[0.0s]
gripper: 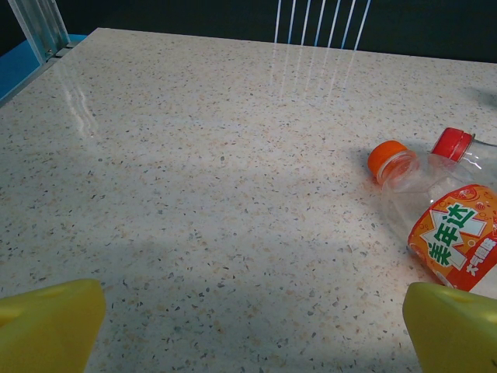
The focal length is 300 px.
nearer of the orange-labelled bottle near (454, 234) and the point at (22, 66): The orange-labelled bottle near (454, 234)
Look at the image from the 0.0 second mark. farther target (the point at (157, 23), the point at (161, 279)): The point at (157, 23)
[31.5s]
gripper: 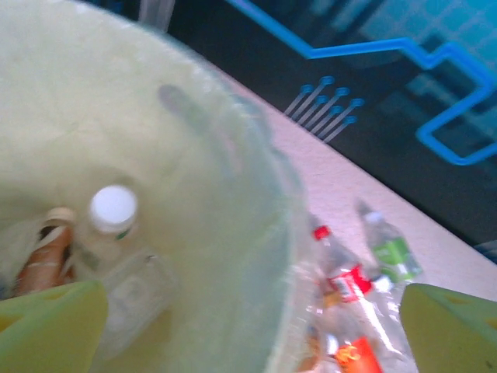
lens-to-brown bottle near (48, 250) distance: 34.0 centimeters
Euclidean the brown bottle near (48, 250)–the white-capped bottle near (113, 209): 13.7 centimeters
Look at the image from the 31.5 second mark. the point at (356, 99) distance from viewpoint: 58.2 centimeters
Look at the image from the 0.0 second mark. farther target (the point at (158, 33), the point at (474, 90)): The point at (158, 33)
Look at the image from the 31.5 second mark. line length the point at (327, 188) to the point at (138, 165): 42.9 centimeters
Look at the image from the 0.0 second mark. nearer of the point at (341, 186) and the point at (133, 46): The point at (341, 186)
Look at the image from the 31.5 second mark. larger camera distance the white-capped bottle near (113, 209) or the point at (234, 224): The white-capped bottle near (113, 209)
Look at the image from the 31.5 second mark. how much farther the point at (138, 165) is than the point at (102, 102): 5.5 centimeters
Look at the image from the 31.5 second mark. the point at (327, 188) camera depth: 62.9 centimeters
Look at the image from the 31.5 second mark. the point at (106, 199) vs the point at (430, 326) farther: The point at (106, 199)
